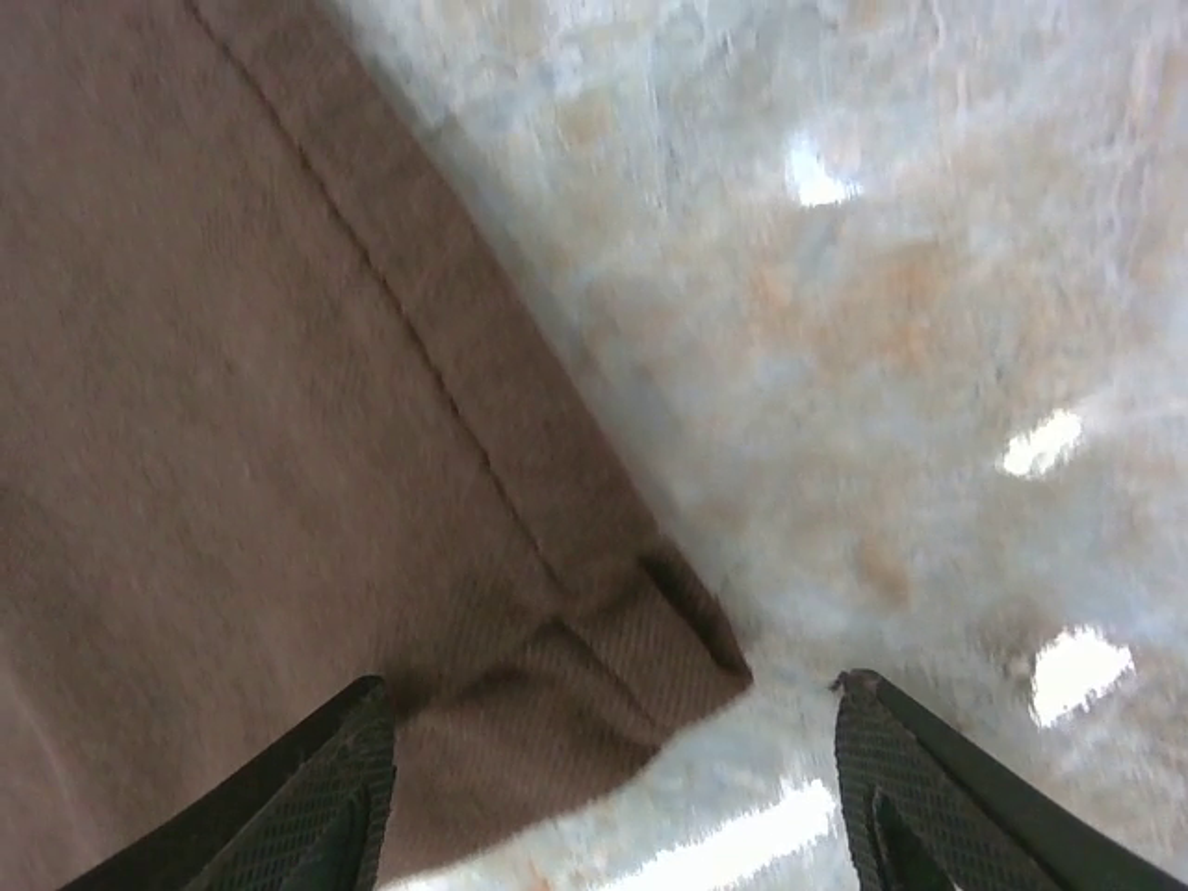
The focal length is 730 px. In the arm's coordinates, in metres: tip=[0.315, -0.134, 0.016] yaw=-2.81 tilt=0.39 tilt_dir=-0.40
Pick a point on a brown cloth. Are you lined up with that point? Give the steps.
Brown cloth: pixel (303, 459)
Where the gripper would land: (623, 702)
Gap right in the picture ≈ -0.050 m
Gap up in the picture ≈ 0.031 m
Picture right, in the arm's axes = (cos(yaw), sin(yaw)) = (cos(-2.81), sin(-2.81)) = (-0.946, -0.326)
Picture up, in the arm's axes = (-sin(yaw), cos(yaw)) = (0.326, -0.946)
Move = gap right × picture right + gap up × picture up = -0.050 × (-0.946, -0.326) + 0.031 × (0.326, -0.946) = (0.057, -0.013) m
New position = tip + move = (0.315, -0.134) + (0.057, -0.013) = (0.372, -0.147) m
Length of the move = √(0.057² + (-0.013)²) = 0.058 m
Lined up (within 0.02 m)? 0.058 ≥ 0.02, so no
